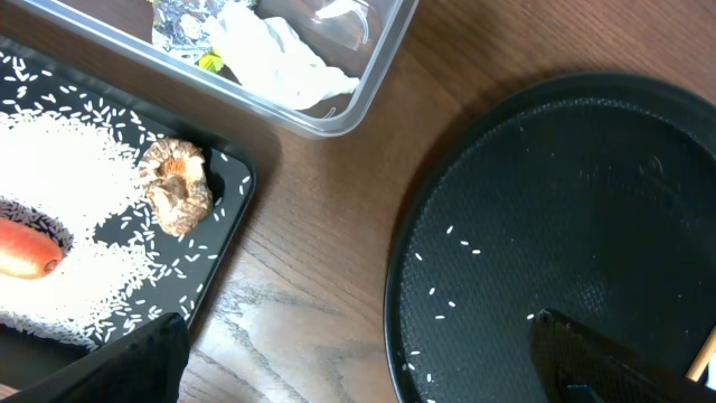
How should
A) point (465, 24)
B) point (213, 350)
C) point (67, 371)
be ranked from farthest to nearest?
point (465, 24) → point (213, 350) → point (67, 371)

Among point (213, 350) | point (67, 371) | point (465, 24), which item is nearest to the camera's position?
point (67, 371)

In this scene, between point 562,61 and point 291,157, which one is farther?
point 562,61

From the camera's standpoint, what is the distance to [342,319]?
0.909 ft

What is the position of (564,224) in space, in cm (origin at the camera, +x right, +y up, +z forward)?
(16.6, -1.9, 29.5)

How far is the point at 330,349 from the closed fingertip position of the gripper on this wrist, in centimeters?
19.9

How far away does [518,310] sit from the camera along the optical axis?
0.29m

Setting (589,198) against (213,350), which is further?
(589,198)

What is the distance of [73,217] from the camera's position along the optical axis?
251 millimetres

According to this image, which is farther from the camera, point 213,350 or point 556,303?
point 556,303

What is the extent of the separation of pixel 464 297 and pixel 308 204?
5.58 inches

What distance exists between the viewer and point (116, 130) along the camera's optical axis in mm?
254

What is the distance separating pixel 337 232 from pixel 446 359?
13.2 centimetres

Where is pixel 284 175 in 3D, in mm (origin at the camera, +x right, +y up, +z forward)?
(-57, 19, 271)

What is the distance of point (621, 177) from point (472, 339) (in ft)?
0.60

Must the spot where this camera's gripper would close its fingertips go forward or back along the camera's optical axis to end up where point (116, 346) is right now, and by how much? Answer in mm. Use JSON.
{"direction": "back", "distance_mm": 24}

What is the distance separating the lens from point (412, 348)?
0.28m

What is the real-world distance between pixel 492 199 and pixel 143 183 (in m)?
0.25

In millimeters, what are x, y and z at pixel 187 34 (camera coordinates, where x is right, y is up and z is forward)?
(-114, 109, 236)

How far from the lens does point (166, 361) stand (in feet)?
0.28

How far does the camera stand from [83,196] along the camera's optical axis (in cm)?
25.1

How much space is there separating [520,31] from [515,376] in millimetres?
279

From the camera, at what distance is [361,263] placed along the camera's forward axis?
27.8 cm

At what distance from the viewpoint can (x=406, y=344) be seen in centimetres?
27.8

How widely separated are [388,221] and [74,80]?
0.24 meters

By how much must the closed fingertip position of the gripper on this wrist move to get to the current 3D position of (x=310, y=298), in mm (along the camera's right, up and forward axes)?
(-37, -39, 179)

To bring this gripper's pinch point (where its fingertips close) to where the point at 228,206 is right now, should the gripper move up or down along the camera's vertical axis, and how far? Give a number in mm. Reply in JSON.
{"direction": "up", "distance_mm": 30}
